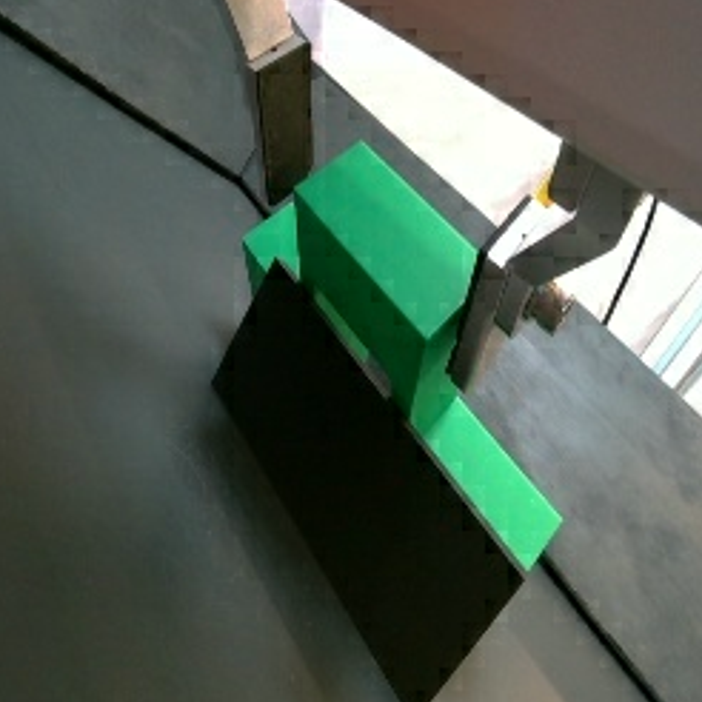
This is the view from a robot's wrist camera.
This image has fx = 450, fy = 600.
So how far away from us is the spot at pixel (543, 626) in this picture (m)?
I'd say 0.258 metres.
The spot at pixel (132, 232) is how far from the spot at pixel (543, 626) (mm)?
The distance is about 281 millimetres.
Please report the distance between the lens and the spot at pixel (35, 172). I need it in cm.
19.9 centimetres.
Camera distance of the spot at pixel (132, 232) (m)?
Maybe 0.229 metres.
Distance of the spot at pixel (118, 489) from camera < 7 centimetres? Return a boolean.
false
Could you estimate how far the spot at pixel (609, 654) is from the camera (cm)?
30.5 centimetres or so.
